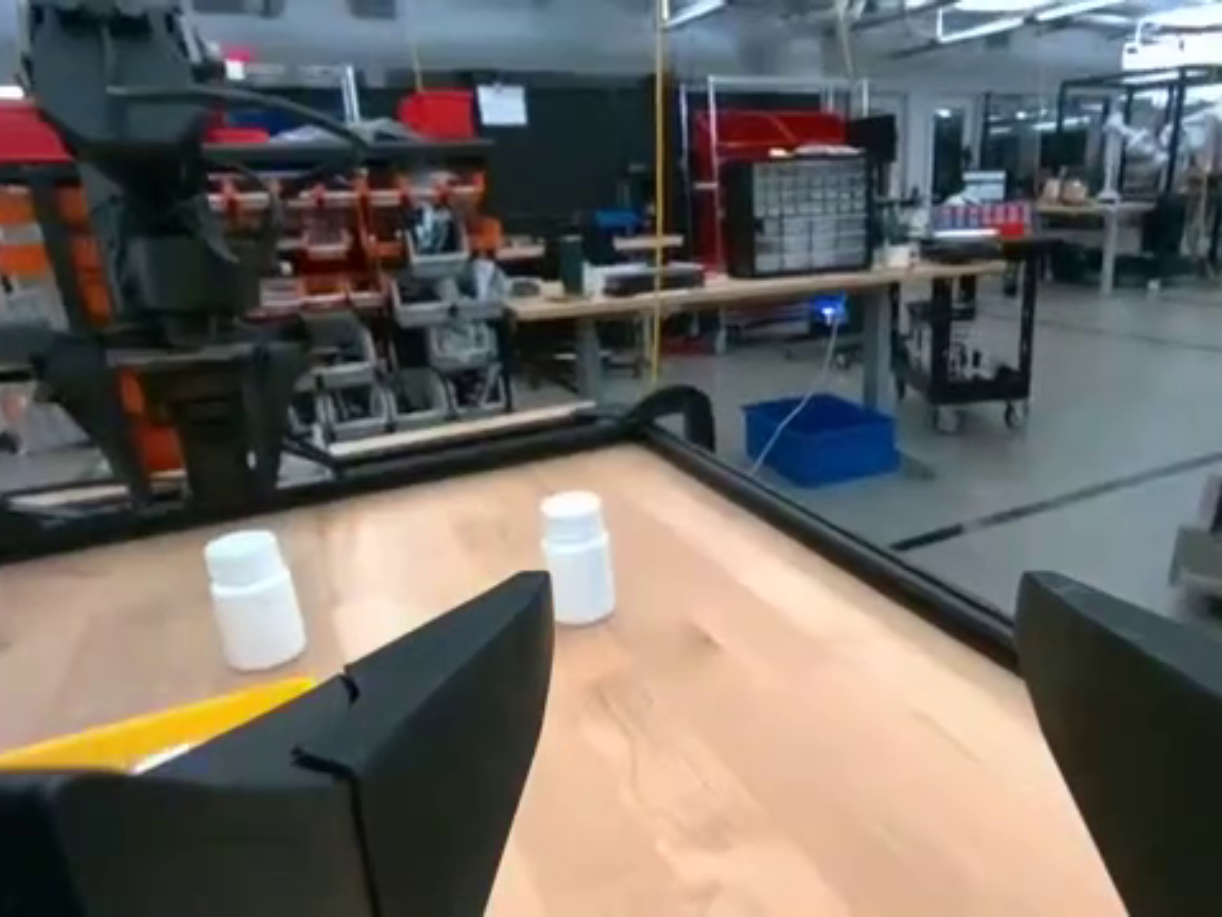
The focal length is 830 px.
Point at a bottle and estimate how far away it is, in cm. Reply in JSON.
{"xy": [576, 526], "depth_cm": 46.6}
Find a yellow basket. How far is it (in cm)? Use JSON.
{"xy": [123, 742], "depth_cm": 33.3}
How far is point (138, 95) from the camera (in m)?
0.36
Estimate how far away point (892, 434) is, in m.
3.01
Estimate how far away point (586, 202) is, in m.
4.64
